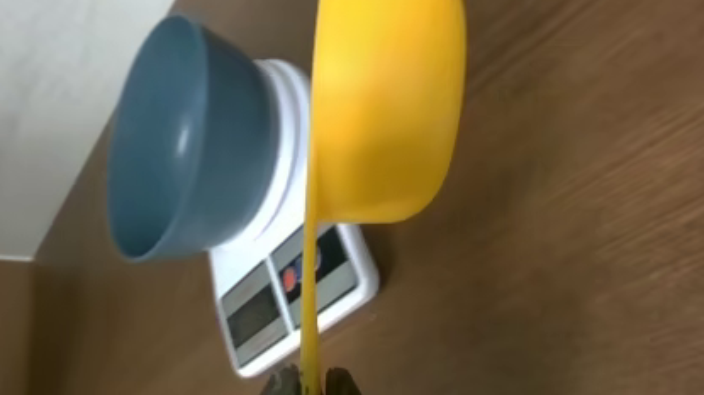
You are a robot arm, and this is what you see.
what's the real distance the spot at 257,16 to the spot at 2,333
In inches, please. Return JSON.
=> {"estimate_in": 32.9}
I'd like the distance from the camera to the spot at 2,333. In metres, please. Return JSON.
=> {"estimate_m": 0.967}
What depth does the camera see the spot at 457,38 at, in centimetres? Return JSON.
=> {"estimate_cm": 10.8}
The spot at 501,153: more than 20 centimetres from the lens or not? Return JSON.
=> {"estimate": true}
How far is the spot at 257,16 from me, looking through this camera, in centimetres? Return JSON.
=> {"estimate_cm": 49.6}
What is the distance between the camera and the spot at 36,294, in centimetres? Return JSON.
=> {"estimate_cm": 100.6}
